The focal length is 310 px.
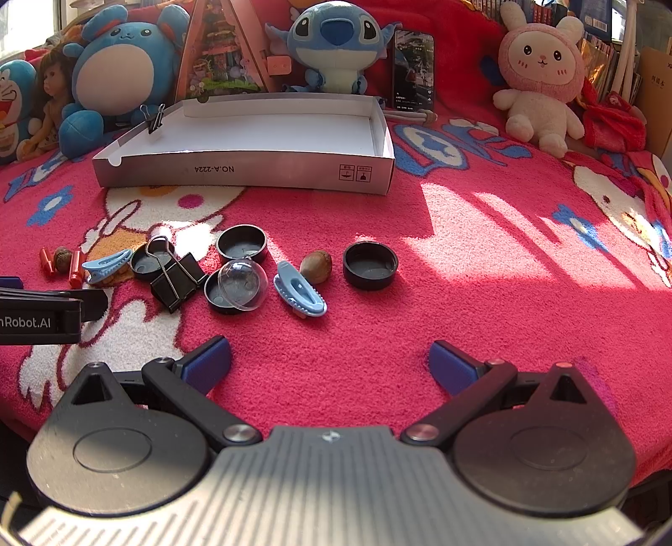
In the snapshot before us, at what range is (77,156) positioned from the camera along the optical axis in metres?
0.336

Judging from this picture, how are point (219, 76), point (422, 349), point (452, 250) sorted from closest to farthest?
point (422, 349) < point (452, 250) < point (219, 76)

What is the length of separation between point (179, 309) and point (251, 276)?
0.164 feet

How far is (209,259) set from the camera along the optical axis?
0.199 metres

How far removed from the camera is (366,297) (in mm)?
184

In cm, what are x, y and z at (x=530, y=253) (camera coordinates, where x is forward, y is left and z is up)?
(21.5, -15.9, 1.1)

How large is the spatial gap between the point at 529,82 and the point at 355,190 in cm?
42.6

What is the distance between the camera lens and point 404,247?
21.7 cm

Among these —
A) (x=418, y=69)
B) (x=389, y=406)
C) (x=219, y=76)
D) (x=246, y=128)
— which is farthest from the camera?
(x=418, y=69)

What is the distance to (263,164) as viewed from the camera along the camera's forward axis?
24.8 centimetres

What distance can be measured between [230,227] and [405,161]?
200mm

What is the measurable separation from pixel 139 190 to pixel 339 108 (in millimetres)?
296

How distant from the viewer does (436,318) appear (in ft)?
0.564

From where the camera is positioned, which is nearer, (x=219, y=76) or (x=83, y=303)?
(x=83, y=303)

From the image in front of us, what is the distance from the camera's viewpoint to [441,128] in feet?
1.366

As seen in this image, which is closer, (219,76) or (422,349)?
(422,349)

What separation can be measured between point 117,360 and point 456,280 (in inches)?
8.26

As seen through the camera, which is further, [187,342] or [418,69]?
[418,69]

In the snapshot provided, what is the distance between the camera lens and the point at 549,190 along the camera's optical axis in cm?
30.6

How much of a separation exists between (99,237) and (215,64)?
1.209 feet

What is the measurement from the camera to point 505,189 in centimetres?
29.6

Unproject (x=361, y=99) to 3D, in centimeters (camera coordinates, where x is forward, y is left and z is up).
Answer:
(40.5, -4.3, 24.1)

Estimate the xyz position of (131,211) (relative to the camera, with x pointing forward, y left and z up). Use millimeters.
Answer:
(233, 177, 49)
